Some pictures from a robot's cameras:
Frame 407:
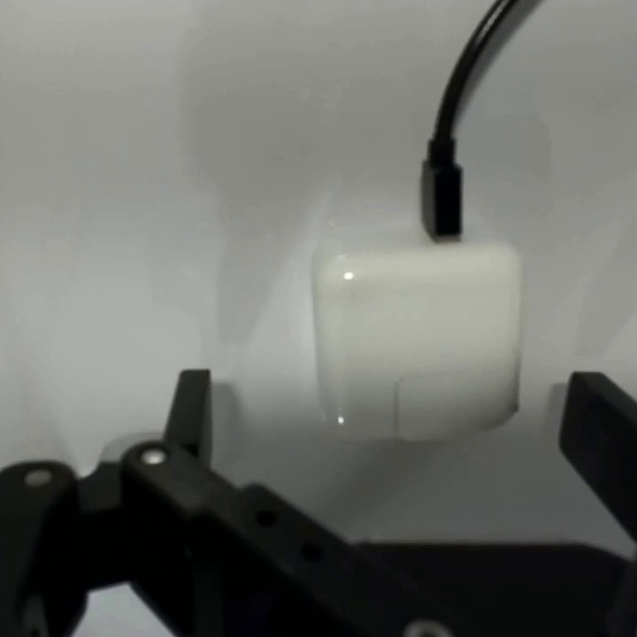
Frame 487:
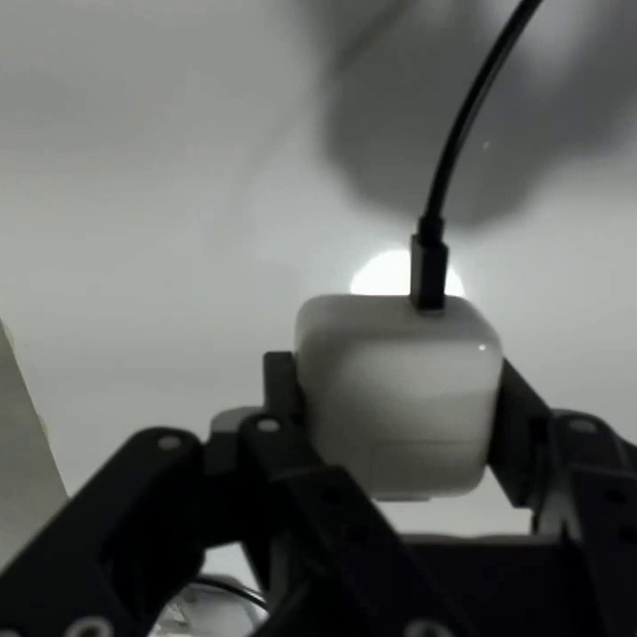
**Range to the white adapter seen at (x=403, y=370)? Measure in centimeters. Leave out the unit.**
13.9

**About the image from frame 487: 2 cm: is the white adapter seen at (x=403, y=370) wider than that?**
Yep.

